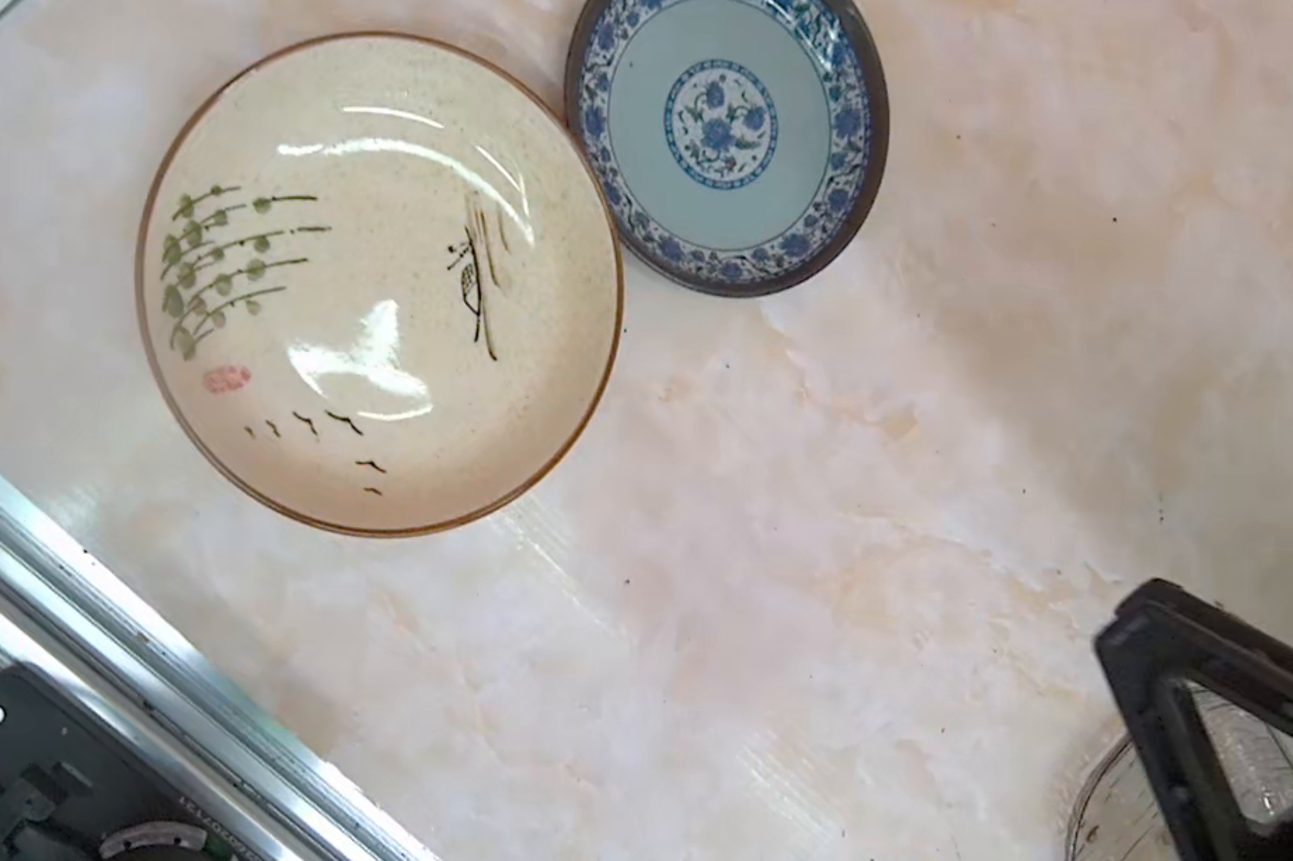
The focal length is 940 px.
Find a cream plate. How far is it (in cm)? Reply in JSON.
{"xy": [382, 258], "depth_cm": 38.5}
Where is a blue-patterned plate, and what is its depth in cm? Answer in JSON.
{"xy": [728, 107], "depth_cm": 42.4}
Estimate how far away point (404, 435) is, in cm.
38.7
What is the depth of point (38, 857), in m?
0.338
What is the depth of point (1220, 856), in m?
0.197
